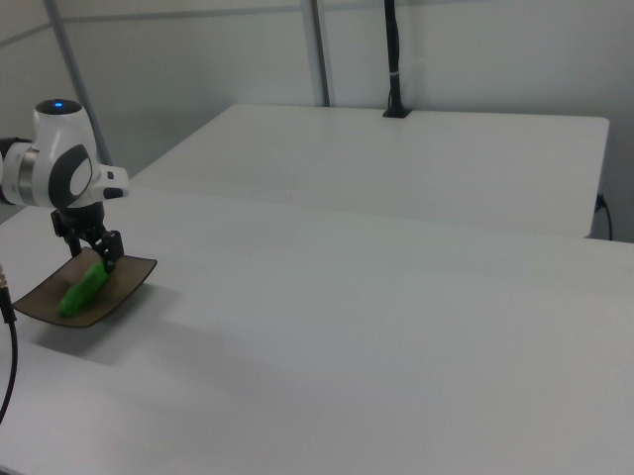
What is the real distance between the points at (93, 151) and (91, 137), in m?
0.03
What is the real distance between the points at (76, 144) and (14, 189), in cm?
11.6
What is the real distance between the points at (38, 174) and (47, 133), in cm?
7.2
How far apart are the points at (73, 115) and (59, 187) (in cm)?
12.2
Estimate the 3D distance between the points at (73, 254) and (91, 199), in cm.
19.3
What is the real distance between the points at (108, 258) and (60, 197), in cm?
24.4
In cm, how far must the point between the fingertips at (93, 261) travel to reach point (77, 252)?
4.0
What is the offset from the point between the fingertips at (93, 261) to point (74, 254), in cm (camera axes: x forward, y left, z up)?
0.2, 3.8, 1.4
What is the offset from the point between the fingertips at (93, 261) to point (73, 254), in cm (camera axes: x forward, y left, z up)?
-0.1, 3.9, 1.4
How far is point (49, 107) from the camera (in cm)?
94.2
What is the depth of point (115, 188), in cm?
105.6
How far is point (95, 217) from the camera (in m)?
1.09
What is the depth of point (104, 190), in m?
1.05
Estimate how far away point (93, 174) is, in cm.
103.0
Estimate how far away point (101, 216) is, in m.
1.10
